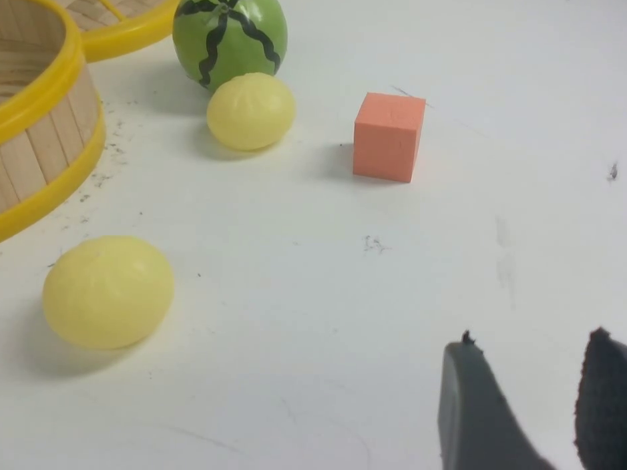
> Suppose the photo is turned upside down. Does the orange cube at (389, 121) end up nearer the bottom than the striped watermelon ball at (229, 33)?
no
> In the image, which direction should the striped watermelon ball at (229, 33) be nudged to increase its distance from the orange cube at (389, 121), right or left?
left
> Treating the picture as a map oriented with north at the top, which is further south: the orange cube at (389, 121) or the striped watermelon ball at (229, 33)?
the orange cube
